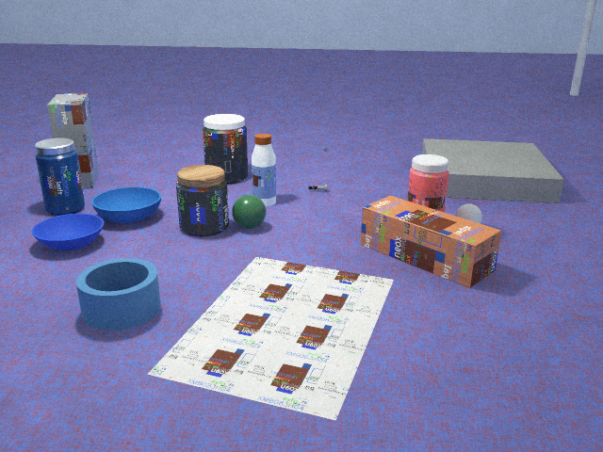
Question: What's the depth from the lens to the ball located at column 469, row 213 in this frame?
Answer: The depth is 95.8 centimetres.

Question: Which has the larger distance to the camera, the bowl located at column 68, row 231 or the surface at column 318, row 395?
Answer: The bowl located at column 68, row 231 is the farther one.

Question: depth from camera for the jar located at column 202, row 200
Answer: Maybe 91.6 centimetres.

